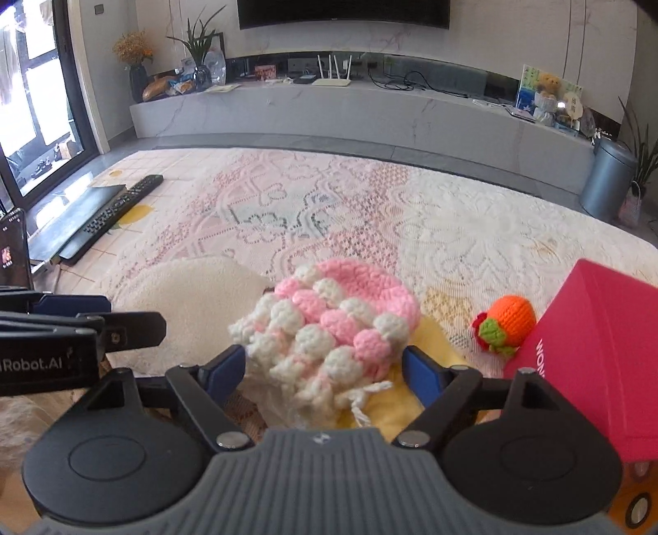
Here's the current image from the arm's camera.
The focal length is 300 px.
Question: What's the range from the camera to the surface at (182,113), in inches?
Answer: The surface at (182,113) sits 66.8in from the camera.

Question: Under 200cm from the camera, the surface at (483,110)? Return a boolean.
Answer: True

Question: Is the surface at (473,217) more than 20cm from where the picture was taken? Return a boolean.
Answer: True

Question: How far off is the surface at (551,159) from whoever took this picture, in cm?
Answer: The range from the camera to the surface at (551,159) is 116.3cm.

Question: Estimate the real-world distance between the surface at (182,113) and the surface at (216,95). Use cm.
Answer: The distance separating the surface at (182,113) and the surface at (216,95) is roughly 32.9cm.

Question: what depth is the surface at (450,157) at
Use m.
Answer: The camera sees the surface at (450,157) at a depth of 1.399m.

